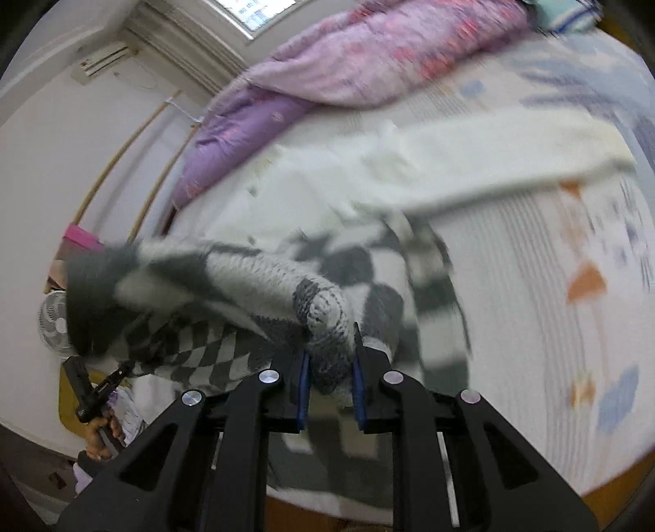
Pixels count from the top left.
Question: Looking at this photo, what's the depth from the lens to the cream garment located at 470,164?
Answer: 0.27 meters

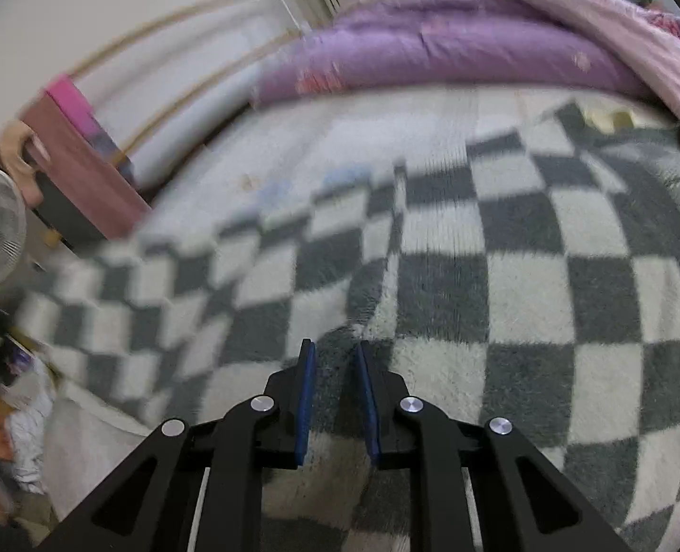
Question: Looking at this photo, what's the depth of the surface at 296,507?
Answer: 0.09 meters

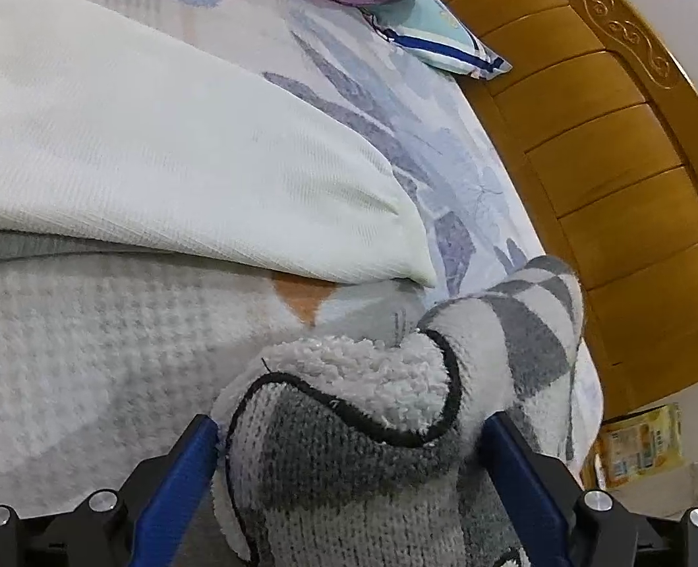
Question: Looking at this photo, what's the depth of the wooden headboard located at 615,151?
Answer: 0.72 meters

